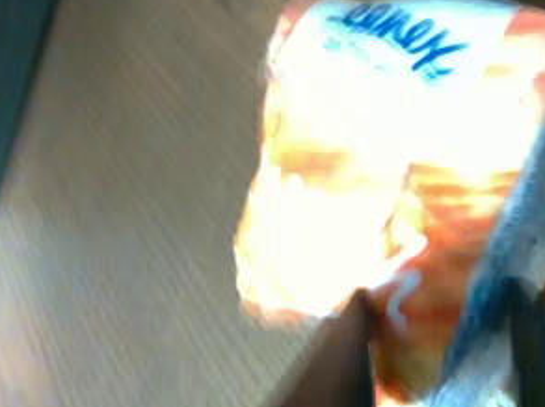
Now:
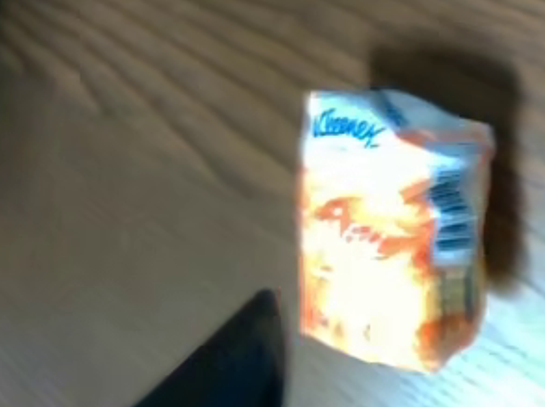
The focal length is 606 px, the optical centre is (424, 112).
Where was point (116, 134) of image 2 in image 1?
[229, 32]
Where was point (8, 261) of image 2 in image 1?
[85, 169]
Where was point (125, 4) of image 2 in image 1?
out of view
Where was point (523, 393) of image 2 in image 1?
out of view
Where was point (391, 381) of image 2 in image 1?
out of view
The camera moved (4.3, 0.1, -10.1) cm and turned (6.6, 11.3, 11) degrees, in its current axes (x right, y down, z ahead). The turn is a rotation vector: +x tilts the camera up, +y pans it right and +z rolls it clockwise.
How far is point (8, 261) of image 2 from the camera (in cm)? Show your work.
Same point in image 1: (85, 169)
Lens distortion: too large to triangulate
Depth ≈ 29.4 cm
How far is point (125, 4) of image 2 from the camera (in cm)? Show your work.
Same point in image 1: out of view, so can't triangulate
Depth ≈ 26.0 cm
